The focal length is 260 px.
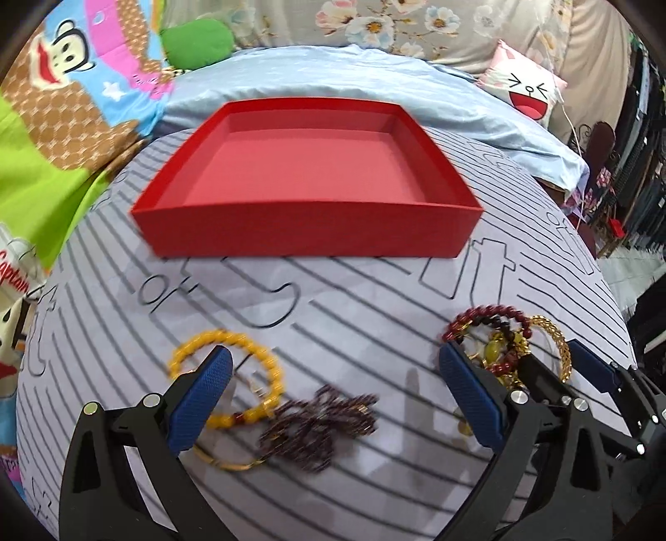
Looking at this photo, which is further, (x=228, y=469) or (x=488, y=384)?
(x=228, y=469)

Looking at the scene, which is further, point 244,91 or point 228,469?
point 244,91

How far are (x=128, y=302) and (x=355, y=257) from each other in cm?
17.5

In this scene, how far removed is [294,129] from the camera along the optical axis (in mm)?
305

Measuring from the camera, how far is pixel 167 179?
173 mm

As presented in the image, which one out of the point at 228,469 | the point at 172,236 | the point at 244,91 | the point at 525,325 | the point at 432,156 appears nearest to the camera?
the point at 228,469

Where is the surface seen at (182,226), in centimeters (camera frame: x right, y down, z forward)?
(-9.8, -2.9, 14.5)

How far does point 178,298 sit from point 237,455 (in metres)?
0.11

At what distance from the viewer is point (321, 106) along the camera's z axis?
0.935 ft

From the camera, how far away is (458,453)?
0.341ft

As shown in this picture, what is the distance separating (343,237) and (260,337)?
8.0 centimetres

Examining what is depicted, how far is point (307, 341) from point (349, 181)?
16.2 cm

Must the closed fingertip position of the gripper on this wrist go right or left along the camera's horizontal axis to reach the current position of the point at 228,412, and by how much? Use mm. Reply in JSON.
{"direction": "left", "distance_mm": 56}

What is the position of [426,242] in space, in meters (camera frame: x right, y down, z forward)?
(0.064, -0.019, 0.168)

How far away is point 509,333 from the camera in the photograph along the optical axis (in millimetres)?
134

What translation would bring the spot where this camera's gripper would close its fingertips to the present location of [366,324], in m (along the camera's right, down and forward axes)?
(0.021, -0.002, 0.021)

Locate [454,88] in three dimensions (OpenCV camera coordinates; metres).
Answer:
(0.381, -0.570, 0.586)

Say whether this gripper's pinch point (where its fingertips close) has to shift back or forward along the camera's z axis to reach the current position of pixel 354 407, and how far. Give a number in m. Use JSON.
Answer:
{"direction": "back", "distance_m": 0.018}

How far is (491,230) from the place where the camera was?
0.703 ft

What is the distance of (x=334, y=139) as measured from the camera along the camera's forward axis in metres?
0.29

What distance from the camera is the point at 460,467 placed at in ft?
0.32

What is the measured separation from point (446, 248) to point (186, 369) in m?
0.19

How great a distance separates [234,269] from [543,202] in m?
0.40

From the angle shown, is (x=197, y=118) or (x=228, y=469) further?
(x=197, y=118)

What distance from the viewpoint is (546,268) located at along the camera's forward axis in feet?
0.62

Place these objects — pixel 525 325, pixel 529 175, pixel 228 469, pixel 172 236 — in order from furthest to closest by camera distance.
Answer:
pixel 529 175
pixel 172 236
pixel 525 325
pixel 228 469

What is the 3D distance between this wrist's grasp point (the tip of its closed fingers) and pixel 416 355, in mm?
53
